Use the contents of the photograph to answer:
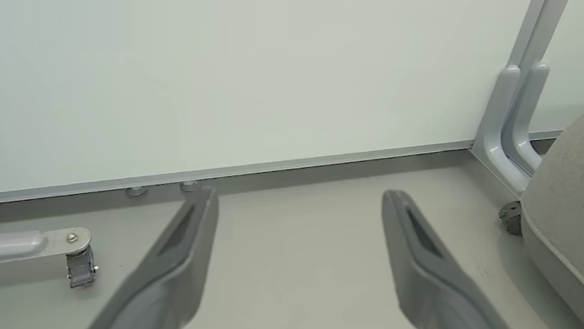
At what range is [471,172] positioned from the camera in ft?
2.843

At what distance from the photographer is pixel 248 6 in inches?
21.91

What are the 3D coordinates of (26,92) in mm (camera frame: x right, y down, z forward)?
(-355, -97, 546)

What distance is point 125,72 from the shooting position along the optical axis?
0.566 metres

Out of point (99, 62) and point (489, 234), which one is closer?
point (99, 62)

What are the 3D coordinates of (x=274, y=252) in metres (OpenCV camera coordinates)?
(-0.027, 0.143, 0.667)

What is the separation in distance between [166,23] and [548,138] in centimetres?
81.4

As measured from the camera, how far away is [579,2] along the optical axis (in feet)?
2.299

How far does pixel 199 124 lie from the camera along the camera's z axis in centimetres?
64.4

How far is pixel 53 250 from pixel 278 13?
1.481ft

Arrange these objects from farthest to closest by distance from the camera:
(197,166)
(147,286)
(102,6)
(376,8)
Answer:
1. (197,166)
2. (376,8)
3. (102,6)
4. (147,286)

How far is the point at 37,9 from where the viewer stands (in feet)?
1.615

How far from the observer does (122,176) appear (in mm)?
666

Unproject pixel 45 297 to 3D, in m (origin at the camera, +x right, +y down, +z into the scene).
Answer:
(-0.354, 0.191, 0.577)

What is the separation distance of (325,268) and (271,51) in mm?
342

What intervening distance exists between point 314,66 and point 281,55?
5.8cm

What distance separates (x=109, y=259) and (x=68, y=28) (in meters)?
0.343

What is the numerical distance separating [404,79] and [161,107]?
39.6 cm

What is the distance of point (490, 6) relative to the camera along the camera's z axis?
65.6 centimetres

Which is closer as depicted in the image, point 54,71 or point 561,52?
point 54,71

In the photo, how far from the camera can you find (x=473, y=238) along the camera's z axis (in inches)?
28.21

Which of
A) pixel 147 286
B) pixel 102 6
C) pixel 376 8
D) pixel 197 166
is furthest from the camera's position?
pixel 197 166

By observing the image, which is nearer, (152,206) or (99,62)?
(99,62)
